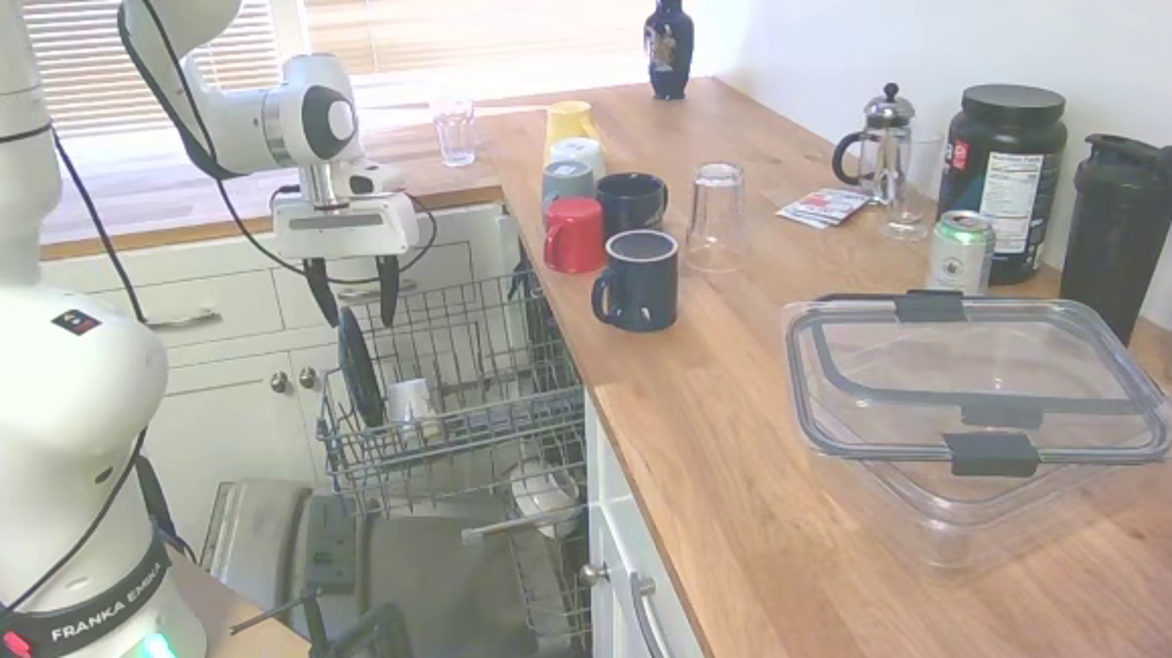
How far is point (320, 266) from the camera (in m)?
1.052
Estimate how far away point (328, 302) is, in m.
1.063
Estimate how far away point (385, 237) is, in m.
0.999
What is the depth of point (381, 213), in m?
0.993
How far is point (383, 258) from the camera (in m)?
1.015
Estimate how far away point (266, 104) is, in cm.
88.5
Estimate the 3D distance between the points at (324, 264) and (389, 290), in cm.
10.2
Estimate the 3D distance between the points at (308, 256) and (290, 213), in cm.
6.1
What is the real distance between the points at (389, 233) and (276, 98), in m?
0.216
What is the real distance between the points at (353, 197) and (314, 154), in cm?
10.8
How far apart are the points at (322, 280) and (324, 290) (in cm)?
1.4
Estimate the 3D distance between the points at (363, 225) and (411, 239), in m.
0.065
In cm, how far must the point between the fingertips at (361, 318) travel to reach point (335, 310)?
4.2
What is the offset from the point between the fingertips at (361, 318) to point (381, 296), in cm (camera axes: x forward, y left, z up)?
-3.2, -3.4, 3.3
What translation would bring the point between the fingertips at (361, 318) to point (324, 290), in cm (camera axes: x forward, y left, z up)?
-0.4, 4.8, 3.8
